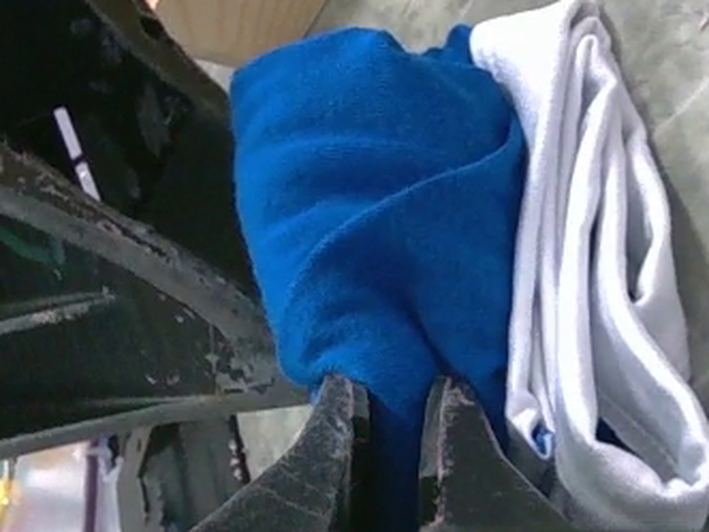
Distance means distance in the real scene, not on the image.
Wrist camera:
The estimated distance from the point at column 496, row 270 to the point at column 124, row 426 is 3 inches.
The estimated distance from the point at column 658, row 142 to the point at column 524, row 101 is 1 inch.
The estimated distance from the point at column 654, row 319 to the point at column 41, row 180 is 4 inches.
